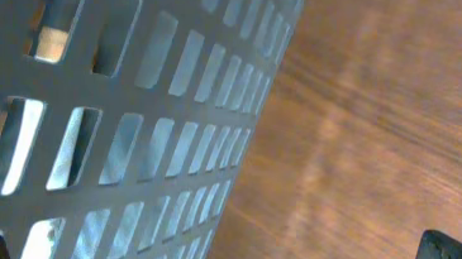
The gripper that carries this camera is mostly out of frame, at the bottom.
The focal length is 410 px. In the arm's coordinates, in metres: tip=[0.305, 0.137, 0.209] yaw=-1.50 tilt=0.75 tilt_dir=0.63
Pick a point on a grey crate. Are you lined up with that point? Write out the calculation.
Grey crate: at (65, 77)
Going straight down, the gripper lands at: (353, 205)
Gap right in the image ~ -0.047 m
Gap up in the image ~ 0.046 m
Image right, in the arm's axes = (cos(yaw), sin(yaw)) = (cos(-1.50), sin(-1.50)) = (0.071, -0.997)
Image up, in the arm's axes = (-sin(yaw), cos(yaw)) = (0.997, 0.071)
Move = gap right * image right + gap up * image up = -0.047 * (0.071, -0.997) + 0.046 * (0.997, 0.071) = (0.043, 0.050) m
Goal = tip + move = (0.305, 0.137) + (0.043, 0.050) = (0.348, 0.187) m
Length of the move = sqrt(0.043**2 + 0.050**2) = 0.066 m
Lined up (within 0.02 m)? 0.066 >= 0.02, so no
